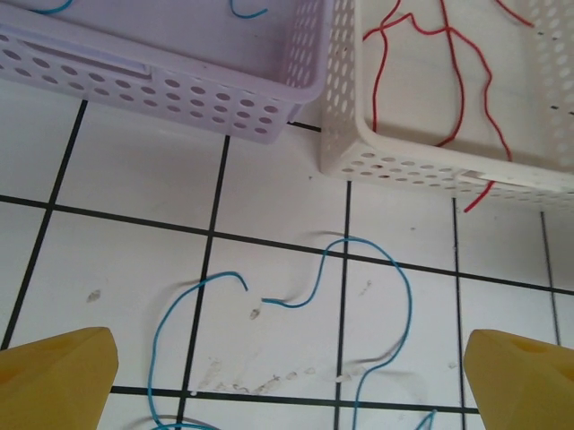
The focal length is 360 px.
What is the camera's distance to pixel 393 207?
0.287 m

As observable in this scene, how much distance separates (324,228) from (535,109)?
0.274 metres

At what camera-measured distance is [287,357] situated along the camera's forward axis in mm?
233

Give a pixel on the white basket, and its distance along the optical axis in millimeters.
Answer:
(404,165), 239 millimeters

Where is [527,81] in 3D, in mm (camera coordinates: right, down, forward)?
(256, -143, 370)

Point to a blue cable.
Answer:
[410, 296]

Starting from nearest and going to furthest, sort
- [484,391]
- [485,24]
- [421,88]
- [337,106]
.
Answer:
[484,391] < [337,106] < [421,88] < [485,24]

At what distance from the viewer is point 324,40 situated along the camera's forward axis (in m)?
0.206

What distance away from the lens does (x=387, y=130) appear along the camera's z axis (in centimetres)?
30.2

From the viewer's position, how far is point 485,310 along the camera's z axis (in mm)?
286

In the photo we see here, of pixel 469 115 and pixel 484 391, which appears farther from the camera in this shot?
pixel 469 115

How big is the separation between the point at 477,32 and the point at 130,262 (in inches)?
15.85

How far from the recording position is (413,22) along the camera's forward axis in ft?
1.131

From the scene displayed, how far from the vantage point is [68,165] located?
227mm

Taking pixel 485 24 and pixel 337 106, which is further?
pixel 485 24

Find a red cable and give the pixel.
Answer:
(461,85)

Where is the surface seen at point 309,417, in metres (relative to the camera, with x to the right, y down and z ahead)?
(0.016, 0.129, 0.227)

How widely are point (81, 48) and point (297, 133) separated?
155 mm

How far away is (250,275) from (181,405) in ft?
0.288

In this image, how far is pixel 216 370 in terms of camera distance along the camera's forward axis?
219mm
